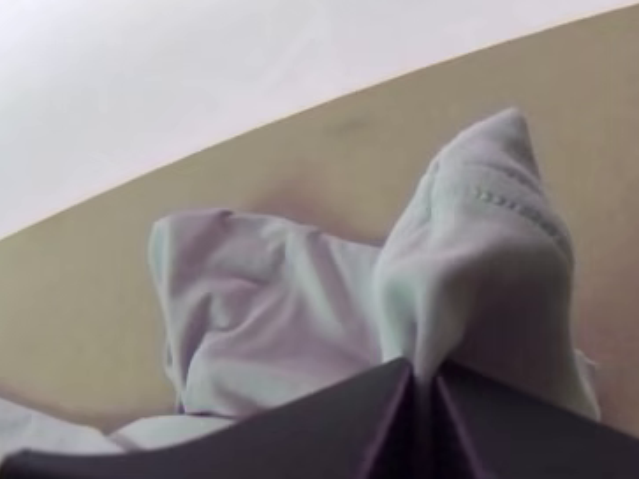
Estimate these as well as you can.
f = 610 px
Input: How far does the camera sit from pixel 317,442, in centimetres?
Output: Estimated at 6.3 cm.
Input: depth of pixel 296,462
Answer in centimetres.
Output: I'd estimate 5.6 cm.
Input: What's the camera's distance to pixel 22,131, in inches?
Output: Estimated at 20.0 in.
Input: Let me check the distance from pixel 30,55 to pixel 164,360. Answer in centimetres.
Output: Around 27.6 cm, point to point.
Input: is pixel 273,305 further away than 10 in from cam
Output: yes
